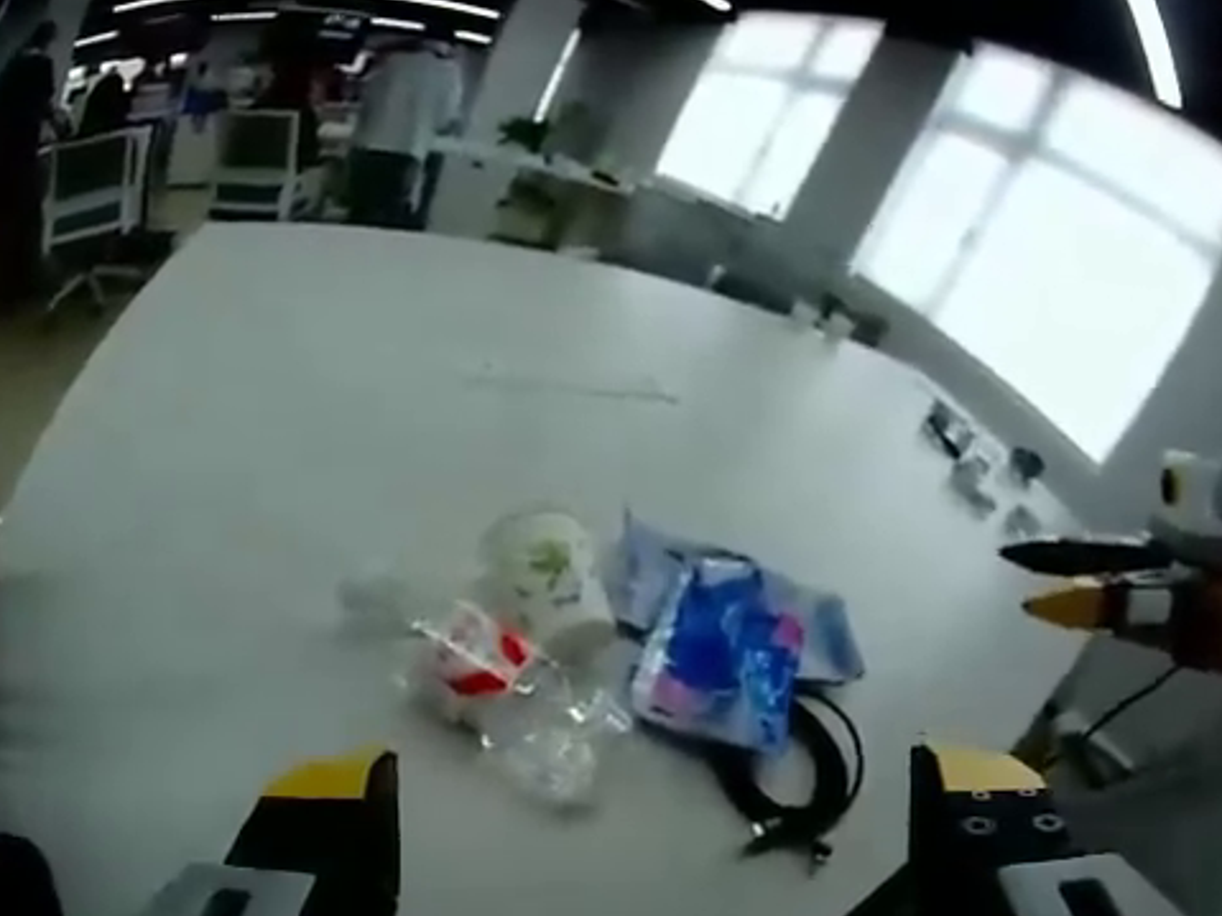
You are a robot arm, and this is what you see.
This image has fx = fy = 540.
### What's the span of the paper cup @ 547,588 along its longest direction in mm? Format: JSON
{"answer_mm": 94}

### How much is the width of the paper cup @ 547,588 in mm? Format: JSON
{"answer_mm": 65}

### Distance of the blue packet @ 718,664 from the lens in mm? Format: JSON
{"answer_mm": 327}

